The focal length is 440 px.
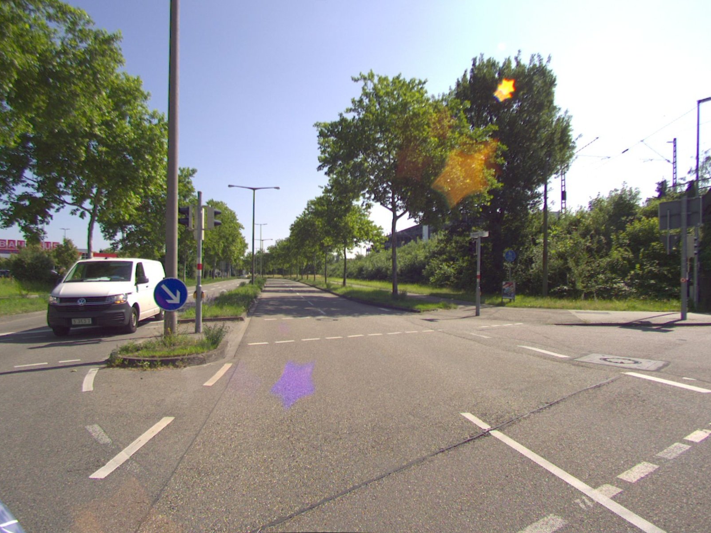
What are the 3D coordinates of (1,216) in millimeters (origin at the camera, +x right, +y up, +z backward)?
(-18845, 2565, -22294)

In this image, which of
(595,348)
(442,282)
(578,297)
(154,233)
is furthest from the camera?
(442,282)

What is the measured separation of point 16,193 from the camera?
23.7m

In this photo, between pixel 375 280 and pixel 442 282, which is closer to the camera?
pixel 442 282

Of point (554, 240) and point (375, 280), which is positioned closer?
point (554, 240)

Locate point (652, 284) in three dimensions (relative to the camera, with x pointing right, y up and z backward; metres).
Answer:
(15.60, -0.93, -24.61)

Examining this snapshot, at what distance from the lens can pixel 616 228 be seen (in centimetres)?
3028

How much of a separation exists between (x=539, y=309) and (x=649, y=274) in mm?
7979

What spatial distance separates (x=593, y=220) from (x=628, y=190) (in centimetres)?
302

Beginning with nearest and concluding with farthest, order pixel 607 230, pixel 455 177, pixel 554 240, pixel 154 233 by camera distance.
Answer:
1. pixel 455 177
2. pixel 607 230
3. pixel 554 240
4. pixel 154 233

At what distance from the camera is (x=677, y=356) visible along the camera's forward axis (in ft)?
31.7

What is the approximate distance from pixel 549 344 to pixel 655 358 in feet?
7.31

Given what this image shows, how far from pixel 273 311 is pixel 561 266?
18403 millimetres

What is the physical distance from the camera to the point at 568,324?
16494 mm

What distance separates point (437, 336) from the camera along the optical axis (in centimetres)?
1246

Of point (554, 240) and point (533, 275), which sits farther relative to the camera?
point (554, 240)

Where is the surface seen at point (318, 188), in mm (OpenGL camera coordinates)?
(-3712, 7529, -44134)

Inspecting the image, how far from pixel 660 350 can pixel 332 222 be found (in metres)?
34.8

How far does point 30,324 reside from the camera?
13.4 meters

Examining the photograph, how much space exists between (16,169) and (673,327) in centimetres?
3105

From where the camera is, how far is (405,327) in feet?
46.4

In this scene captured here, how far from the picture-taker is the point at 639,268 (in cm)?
2485

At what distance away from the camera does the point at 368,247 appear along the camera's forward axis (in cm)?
4487
